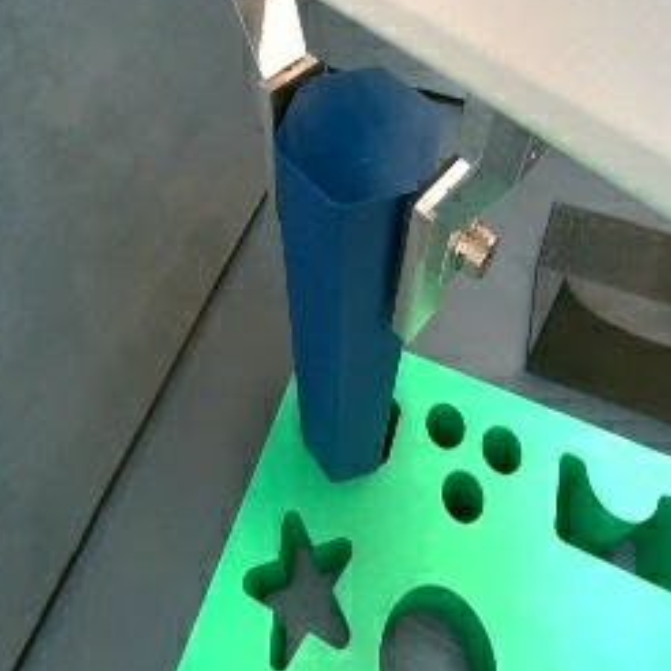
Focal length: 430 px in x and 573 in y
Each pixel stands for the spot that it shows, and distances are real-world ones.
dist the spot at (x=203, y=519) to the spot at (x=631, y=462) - 253 mm.
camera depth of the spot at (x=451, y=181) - 113 mm.
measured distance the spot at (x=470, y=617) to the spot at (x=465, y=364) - 144 mm.
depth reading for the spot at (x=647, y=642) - 196 mm.
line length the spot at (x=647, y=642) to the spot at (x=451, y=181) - 193 mm.
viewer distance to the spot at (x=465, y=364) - 321 mm.
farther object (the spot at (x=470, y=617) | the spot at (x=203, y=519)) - The spot at (x=203, y=519).
